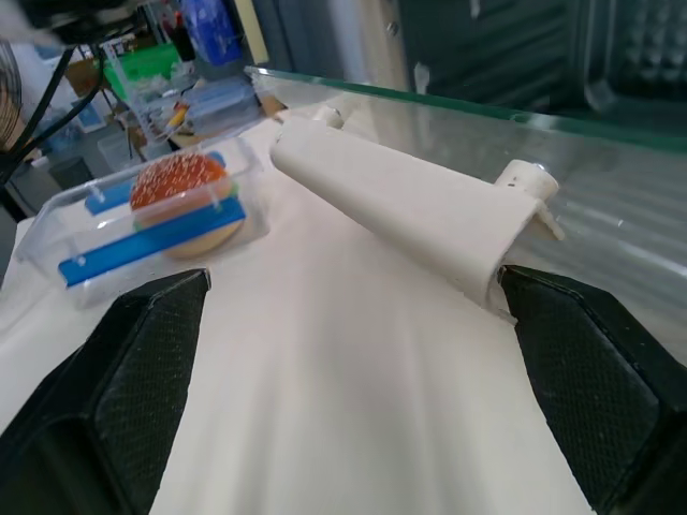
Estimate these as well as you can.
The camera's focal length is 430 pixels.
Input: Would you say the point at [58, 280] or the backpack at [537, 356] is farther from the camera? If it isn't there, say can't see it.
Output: can't see it
Input: Tell me: the point at [126, 348] or the point at [530, 292], which is nearer the camera?
Output: the point at [126, 348]
Input: Tell me how far into the scene the point at [588, 401] sits, measured from the camera. Answer in centimeters. Round it.
Output: about 7 cm
